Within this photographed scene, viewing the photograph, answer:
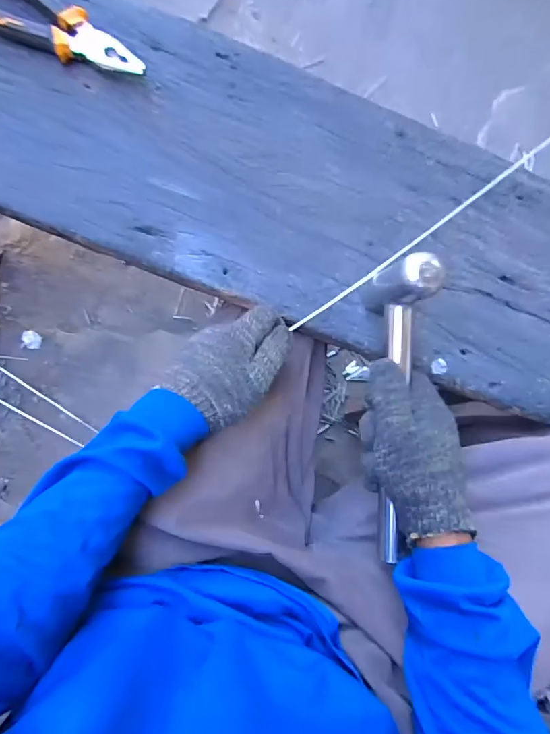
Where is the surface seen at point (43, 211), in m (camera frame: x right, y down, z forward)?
(-0.222, -0.149, 0.405)

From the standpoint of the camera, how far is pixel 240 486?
421mm

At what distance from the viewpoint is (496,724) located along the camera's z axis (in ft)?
0.971

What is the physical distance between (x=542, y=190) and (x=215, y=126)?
1.160ft

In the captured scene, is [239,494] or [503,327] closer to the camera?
[239,494]

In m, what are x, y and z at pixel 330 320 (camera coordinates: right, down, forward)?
(0.055, -0.046, 0.440)

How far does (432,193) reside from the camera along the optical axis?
1.518 feet

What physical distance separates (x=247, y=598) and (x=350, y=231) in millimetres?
354

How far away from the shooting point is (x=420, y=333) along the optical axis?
450mm

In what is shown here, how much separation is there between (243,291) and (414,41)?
2.721 feet

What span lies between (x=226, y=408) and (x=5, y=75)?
39.2 centimetres

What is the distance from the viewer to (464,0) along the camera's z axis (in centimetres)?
93.1

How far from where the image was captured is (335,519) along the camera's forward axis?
48.6 centimetres

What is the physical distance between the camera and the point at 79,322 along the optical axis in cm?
78.6

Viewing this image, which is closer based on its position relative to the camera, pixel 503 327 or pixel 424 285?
pixel 424 285

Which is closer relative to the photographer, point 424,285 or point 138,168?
point 424,285

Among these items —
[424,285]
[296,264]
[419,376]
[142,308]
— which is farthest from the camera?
[142,308]

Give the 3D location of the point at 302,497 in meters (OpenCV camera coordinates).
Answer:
(0.031, 0.148, 0.497)

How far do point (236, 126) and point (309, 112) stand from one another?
0.076m

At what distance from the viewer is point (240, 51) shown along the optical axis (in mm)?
440

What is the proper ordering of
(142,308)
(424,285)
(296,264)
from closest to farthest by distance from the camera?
(424,285), (296,264), (142,308)

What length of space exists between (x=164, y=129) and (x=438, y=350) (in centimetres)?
35.3

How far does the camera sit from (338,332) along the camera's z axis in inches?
17.39
